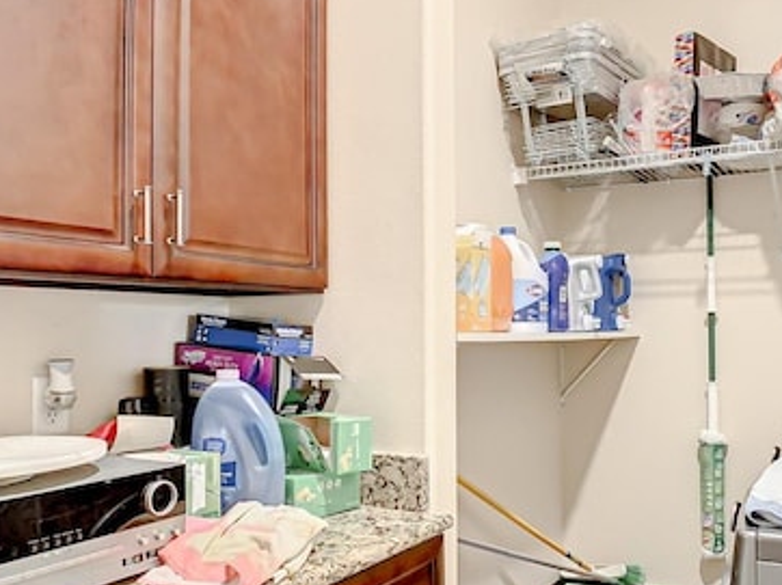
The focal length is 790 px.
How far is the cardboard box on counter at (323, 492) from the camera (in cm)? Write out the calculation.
Opposite edges: (286, 494), (361, 495)
True span ≈ 14.8 cm
Apparent span = √((361 - 286)² + (495 - 494)²) = 75 px
Depth = focal length × true span / apparent span = 790 × 14.8 / 75 = 155.9 cm
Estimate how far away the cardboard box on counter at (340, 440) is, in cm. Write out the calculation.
Opposite edges: (298, 420), (371, 420)
True span ≈ 14.6 cm
Apparent span = 371 - 298 = 73 px
Depth = focal length × true span / apparent span = 790 × 14.6 / 73 = 158.0 cm
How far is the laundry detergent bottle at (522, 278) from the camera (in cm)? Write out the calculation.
Opposite edges: (514, 227), (529, 332)
True span ≈ 28.1 cm
Apparent span = √((529 - 514)² + (332 - 227)²) = 106 px
Depth = focal length × true span / apparent span = 790 × 28.1 / 106 = 209.4 cm
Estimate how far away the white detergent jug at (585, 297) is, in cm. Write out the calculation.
Opposite edges: (585, 255), (585, 331)
True span ≈ 22.6 cm
Apparent span = 331 - 255 = 76 px
Depth = focal length × true span / apparent span = 790 × 22.6 / 76 = 234.9 cm
